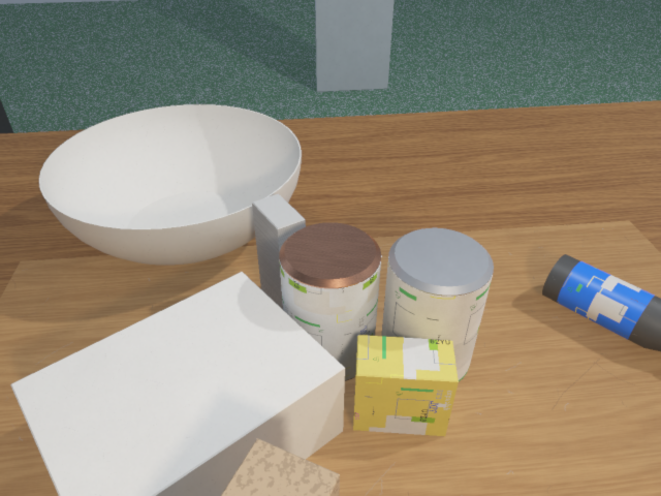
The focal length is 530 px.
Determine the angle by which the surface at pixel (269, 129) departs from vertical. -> 10 degrees.
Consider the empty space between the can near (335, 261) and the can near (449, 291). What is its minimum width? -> 0.5cm.
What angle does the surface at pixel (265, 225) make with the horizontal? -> 89 degrees.
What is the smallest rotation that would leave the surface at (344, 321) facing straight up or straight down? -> 90 degrees.
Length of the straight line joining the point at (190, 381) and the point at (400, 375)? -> 13.5cm.
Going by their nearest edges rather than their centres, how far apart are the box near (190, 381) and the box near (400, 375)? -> 0.8cm.
